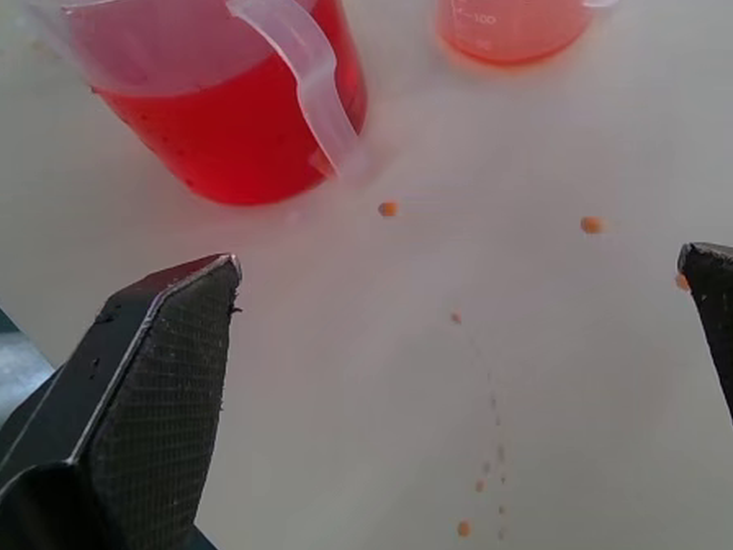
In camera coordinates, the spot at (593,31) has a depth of 24.1 cm.
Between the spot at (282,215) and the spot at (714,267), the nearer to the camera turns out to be the spot at (714,267).
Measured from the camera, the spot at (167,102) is 18.0 cm away.
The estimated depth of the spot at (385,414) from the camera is 19.9 cm.
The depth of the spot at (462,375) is 19.9 cm.
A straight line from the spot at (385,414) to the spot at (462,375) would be 2.6 cm long.
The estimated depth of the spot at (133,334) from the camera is 7.1 cm.
